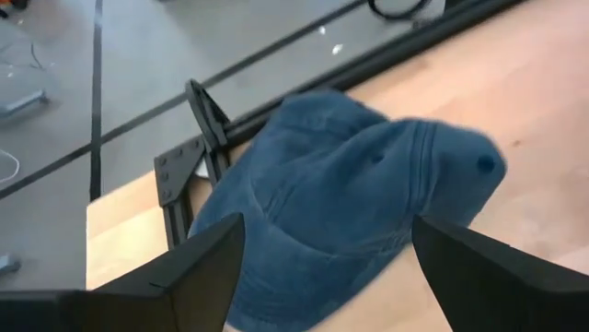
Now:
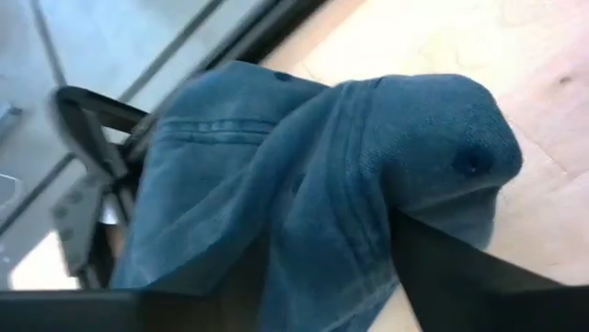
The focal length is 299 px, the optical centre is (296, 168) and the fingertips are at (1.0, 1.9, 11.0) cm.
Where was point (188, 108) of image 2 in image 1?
[297, 110]
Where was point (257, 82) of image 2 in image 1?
[344, 104]
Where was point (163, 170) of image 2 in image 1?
[277, 138]
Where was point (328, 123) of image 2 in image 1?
[402, 136]
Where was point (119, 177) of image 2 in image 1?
[221, 144]
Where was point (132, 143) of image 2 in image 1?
[232, 126]
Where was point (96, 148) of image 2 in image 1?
[209, 122]
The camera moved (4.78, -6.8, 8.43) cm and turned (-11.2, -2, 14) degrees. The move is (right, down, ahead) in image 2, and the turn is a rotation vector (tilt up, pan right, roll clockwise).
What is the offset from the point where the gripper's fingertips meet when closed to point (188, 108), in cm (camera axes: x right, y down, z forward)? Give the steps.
Same point in image 1: (297, 110)
Lens distortion: small
Corrected for the turn = (297, 110) rotated by (11.2, 2, -14) degrees = (285, 47)
Disparity in x = 285 - 188 = 97 px
Pixels from centre = 285 - 296 = -11 px
Depth = (focal length * move right - pixels from centre * move ahead) / disparity = (299 * 4.78 - (-11) * 8.43) / 97 = (1429.22 - (-92.73)) / 97 = 1521.95 / 97 = 15.7 cm
Right of the camera = (x - centre x) * depth / focal length = (188 - 296) * 15.7 / 299 = -5.7 cm
Down from the camera = (y - centre y) * depth / focal length = (108 - 168) * 15.7 / 299 = -3.2 cm
Offset = (right, down, depth) - fingertips = (-5.7, -3.2, 15.7) - (1.0, 1.9, 11.0) = (-6.7, -5.1, 4.7) cm
Between the fingers? no
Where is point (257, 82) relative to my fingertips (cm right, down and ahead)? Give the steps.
Same point in image 1: (344, 104)
Lens distortion: small
Corrected for the turn = (344, 104) rotated by (11.2, 2, -14) degrees = (333, 27)
Disparity in x = 333 - 257 = 76 px
Pixels from centre = 333 - 296 = 37 px
Depth = (focal length * move right - pixels from centre * move ahead) / disparity = (299 * 4.78 - 37 * 8.43) / 76 = (1429.22 - 311.91) / 76 = 1117.31 / 76 = 14.7 cm
Right of the camera = (x - centre x) * depth / focal length = (257 - 296) * 14.7 / 299 = -1.9 cm
Down from the camera = (y - centre y) * depth / focal length = (82 - 168) * 14.7 / 299 = -4.2 cm
Offset = (right, down, depth) - fingertips = (-1.9, -4.2, 14.7) - (1.0, 1.9, 11.0) = (-2.9, -6.1, 3.7) cm
Between the fingers? no
